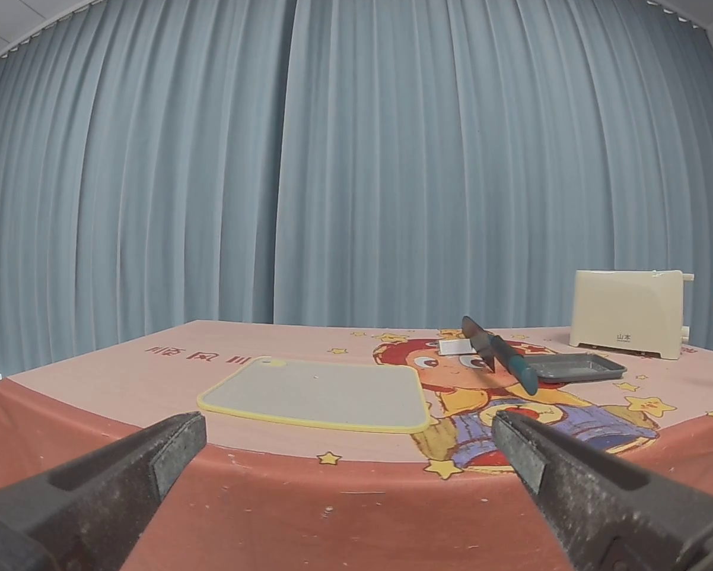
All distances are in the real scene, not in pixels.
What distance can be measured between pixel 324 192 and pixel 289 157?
220mm

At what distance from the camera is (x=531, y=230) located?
1.29 meters

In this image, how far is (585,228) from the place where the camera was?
1257mm

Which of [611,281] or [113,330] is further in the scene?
[113,330]

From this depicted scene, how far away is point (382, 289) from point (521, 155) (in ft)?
2.90

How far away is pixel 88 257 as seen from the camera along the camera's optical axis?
133.3 cm

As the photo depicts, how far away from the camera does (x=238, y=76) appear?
1.24 m

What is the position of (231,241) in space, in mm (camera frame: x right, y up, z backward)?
(-547, 188, -1284)

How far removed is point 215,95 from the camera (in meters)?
1.27

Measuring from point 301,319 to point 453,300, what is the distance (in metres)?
0.65

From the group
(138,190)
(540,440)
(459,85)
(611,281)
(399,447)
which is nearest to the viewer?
(540,440)

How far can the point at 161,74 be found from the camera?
4.147 ft

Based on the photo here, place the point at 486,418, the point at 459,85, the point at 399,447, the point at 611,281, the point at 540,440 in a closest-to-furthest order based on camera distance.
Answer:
the point at 540,440 → the point at 399,447 → the point at 486,418 → the point at 611,281 → the point at 459,85

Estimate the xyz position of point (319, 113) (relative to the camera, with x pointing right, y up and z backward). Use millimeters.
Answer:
(-161, 773, -1264)

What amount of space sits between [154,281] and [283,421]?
4.573ft

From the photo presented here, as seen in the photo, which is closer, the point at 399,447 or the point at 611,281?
the point at 399,447

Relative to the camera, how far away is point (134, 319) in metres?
1.36

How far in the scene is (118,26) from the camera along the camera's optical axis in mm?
1260

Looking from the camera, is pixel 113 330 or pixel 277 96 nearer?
pixel 277 96

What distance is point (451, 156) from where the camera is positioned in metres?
1.26

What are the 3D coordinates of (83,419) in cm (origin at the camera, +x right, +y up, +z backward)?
(-26.6, -13.8, -22.6)

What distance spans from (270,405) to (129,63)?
2.13 m

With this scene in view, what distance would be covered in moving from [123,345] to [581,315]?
90.0 centimetres
